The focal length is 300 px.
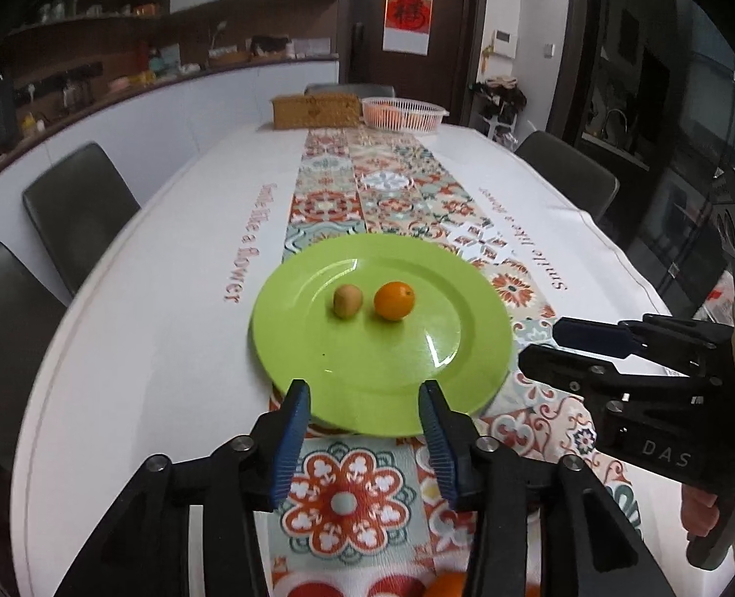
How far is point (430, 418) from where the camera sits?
0.333 feet

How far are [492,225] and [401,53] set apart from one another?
6.754 ft

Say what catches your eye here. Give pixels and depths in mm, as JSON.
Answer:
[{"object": "small brown fruit", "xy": [347, 302], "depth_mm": 250}, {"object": "patterned runner", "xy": [383, 185], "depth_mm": 476}, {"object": "white basket", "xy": [403, 115], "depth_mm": 740}, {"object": "wicker box", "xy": [314, 111], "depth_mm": 736}, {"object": "green plate", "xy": [318, 369], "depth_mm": 215}, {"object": "table", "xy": [147, 345], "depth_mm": 226}]

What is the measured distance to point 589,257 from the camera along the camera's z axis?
15.29 inches

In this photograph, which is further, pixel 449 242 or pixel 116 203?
pixel 116 203

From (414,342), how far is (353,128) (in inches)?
29.66

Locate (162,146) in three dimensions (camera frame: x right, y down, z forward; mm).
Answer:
(-1024, -782, 1111)

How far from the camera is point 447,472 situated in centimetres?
7.4

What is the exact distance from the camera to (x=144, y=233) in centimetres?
36.0

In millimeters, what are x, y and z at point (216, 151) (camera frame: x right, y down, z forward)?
(-377, -373, 624)

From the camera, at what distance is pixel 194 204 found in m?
0.417

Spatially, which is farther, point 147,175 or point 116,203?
point 147,175

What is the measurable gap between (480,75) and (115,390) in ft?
7.992

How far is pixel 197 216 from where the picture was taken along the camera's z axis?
39.0 centimetres

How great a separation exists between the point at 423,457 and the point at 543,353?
0.352ft

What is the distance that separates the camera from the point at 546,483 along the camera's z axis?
0.200 feet

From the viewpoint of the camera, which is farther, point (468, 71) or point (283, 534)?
point (468, 71)

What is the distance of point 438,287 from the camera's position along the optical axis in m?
0.290
